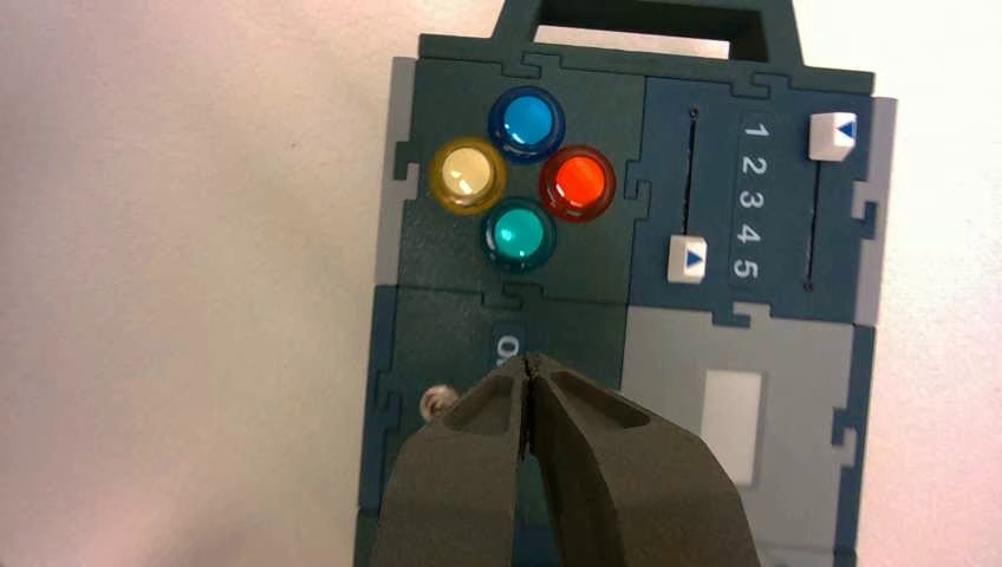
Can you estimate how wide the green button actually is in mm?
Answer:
30
